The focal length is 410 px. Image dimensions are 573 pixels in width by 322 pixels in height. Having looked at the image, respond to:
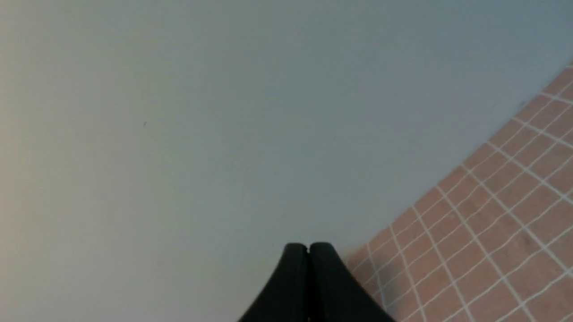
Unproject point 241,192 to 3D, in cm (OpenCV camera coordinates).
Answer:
(-8.6, 3.9, 65.6)

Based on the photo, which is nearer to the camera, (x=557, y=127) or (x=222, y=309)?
(x=557, y=127)

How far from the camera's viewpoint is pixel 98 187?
26.20 inches

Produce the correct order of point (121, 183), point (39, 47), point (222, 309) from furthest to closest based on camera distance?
point (222, 309)
point (121, 183)
point (39, 47)

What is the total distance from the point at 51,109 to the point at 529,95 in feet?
2.32

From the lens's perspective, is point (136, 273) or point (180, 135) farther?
point (136, 273)

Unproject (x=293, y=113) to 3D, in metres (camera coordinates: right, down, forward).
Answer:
(-0.003, -0.082, 0.604)

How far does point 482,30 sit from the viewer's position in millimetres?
553

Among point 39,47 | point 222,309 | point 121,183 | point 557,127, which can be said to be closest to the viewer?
point 557,127

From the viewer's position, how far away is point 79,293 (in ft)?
2.45

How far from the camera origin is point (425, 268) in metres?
0.51

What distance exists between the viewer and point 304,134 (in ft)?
2.02

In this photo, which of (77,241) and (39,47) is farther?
(77,241)

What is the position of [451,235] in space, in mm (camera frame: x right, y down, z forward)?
(197, 84, 511)

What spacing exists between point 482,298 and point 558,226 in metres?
0.10

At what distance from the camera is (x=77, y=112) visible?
0.62 metres

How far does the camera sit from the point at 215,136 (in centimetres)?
62.4

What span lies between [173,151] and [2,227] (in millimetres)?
348

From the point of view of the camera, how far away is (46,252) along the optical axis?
0.72 meters

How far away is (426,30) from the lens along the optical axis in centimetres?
55.6

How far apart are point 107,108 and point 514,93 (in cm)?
59.7

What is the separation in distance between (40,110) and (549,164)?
27.40 inches

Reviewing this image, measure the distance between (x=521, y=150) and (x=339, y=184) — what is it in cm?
25.5
